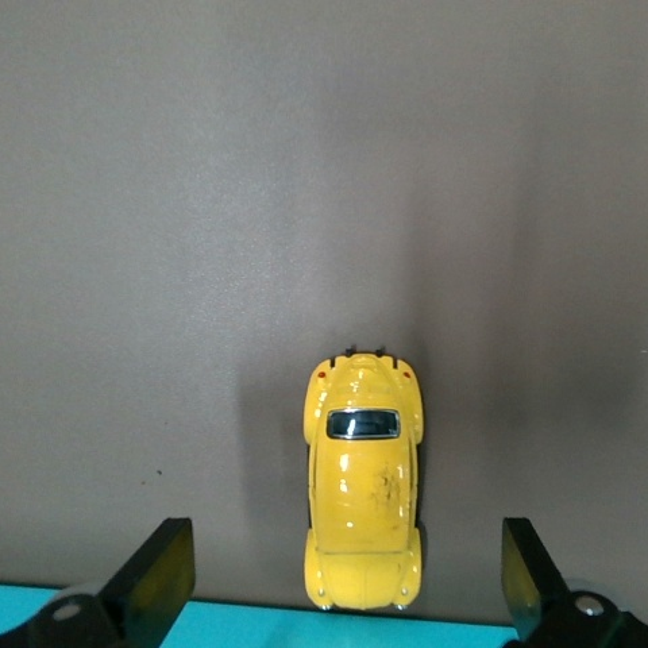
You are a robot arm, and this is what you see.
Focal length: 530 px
The side-to-side move that centers the gripper on the car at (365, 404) is 0.4 cm to the right.
To face the car head-on, the arm should shift in its camera frame up.
The approach-axis offset between the TCP and the car is 2.8 cm.
